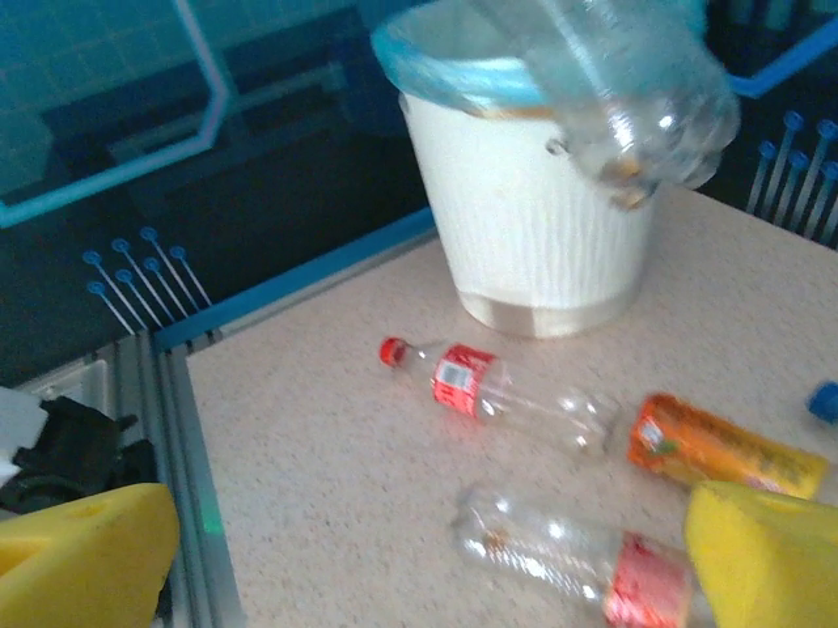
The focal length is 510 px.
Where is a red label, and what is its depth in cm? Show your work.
Pixel: (464, 365)
Endpoints: (451, 406), (470, 348)
Apparent size = √((470 - 451)² + (406 - 348)²) = 61 px
Real size ≈ 5.7 cm
Distance = focal length × real size / apparent size = 510 × 5.7 / 61 = 47.7 cm
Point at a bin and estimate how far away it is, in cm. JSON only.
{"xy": [545, 258], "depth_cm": 46.2}
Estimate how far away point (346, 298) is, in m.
0.677
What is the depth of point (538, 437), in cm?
47.0
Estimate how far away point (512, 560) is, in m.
0.397
